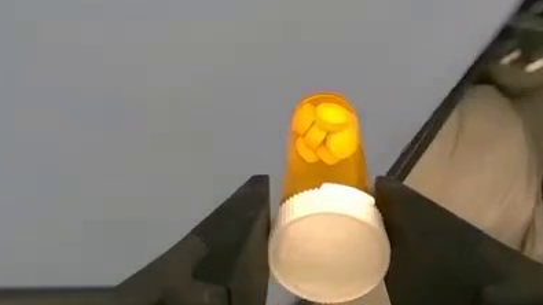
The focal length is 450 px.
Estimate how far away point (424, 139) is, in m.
0.301
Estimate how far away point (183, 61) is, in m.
0.230
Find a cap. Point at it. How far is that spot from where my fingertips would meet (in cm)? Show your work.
Where the fingertips would meet: pixel (324, 195), depth ≈ 11.0 cm
Cap: pixel (329, 242), depth ≈ 9.4 cm
Ahead = object depth - fingertip depth = 9.4 - 11.0 = -1.6 cm
Right of the fingertips ≈ 0.0 cm
Down from the fingertips ≈ 0.7 cm
Total distance = √(ahead² + right² + down²) = √((-1.6)² + 0.0² + 0.7²) = 1.7 cm
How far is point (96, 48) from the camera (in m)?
0.213
